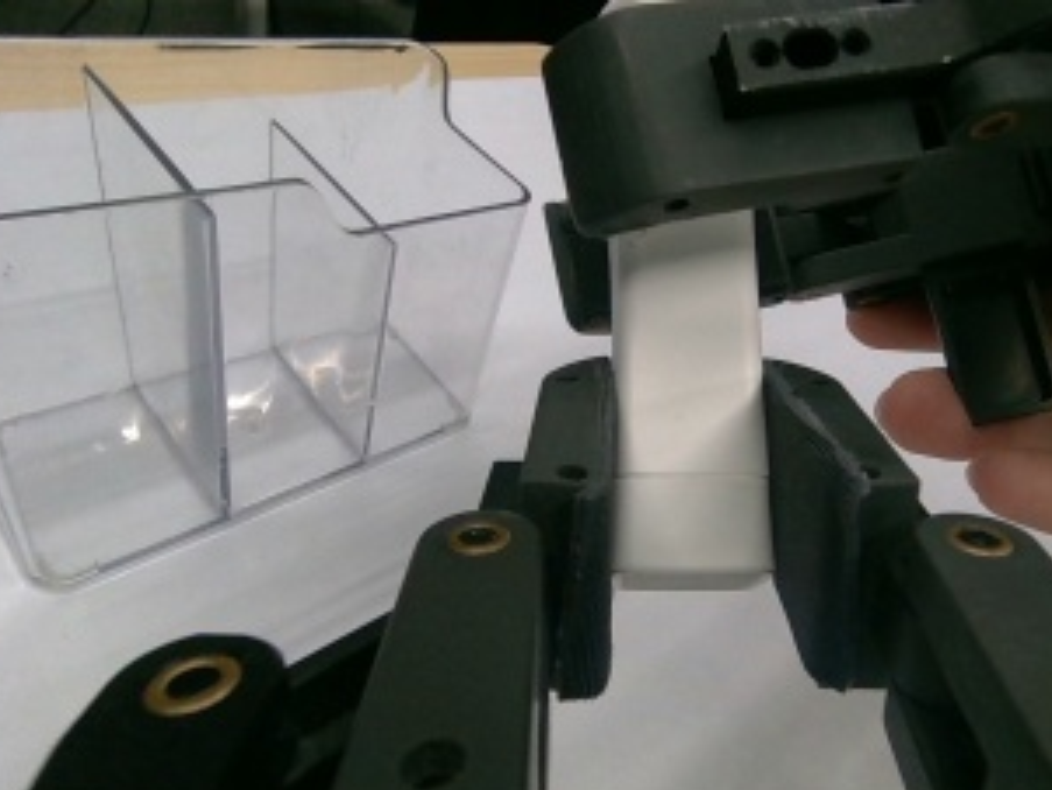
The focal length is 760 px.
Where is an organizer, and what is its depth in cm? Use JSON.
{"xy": [207, 221], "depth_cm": 13.9}
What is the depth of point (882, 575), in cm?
6.8
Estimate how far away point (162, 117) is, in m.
0.180
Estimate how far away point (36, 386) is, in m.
0.138
